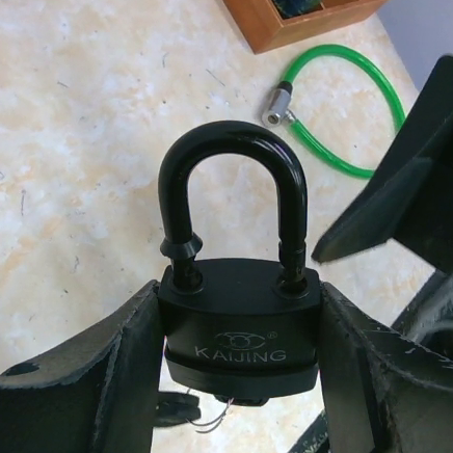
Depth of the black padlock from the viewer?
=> The depth is 0.120 m.
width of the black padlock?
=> Around 0.041 m, I'd say.
